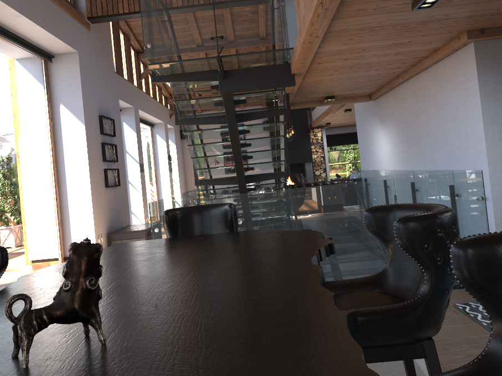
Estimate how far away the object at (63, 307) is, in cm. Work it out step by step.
Edge pixels: (99, 244), (23, 367)
Real span ≈ 33.4 cm
Apparent span = √((99 - 23)² + (367 - 244)²) = 145 px
Focal length ≈ 490 px
Distance from the camera = focal length × real span / apparent span = 490 × 33.4 / 145 = 112.9 cm
